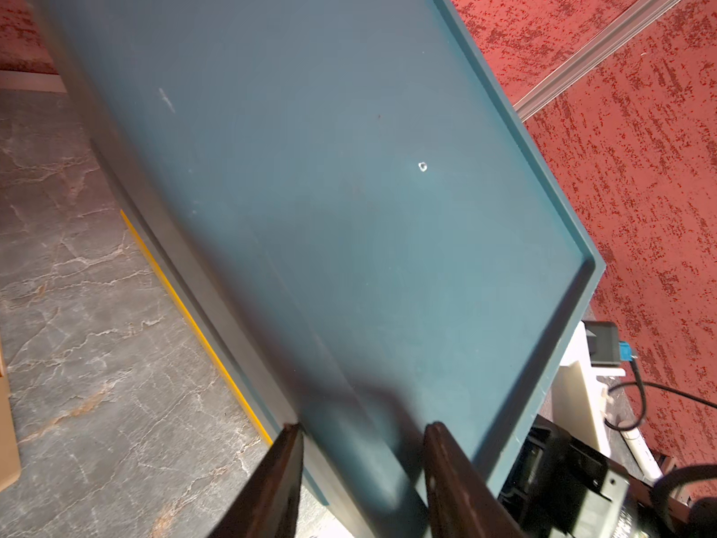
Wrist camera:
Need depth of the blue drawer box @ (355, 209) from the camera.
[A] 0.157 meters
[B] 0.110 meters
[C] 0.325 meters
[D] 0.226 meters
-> [B] 0.110 meters
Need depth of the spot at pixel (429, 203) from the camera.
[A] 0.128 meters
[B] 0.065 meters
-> [A] 0.128 meters
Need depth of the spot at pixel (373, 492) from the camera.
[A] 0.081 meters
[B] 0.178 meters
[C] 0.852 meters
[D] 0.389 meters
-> [A] 0.081 meters
